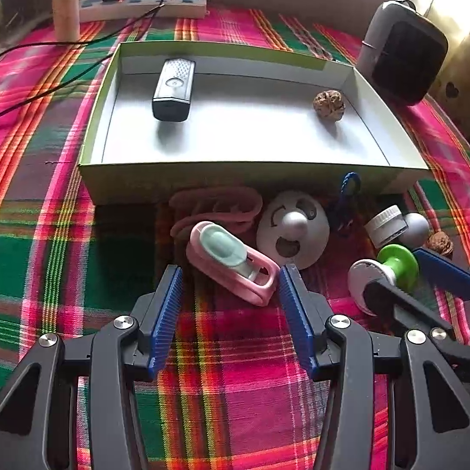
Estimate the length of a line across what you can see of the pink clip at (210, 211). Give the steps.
Actual span ≈ 4.8 cm
Endpoints: (175, 215), (261, 207)
Apparent span = √((261 - 175)² + (215 - 207)²) = 86 px
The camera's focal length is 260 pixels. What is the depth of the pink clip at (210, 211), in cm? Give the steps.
Distance = focal length × actual span / apparent span = 260 × 4.8 / 86 = 14.5 cm
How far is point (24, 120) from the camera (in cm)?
16.6
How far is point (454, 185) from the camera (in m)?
0.228
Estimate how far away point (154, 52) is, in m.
0.198
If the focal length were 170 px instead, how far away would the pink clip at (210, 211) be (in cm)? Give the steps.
Distance = focal length × actual span / apparent span = 170 × 4.8 / 86 = 9.5 cm
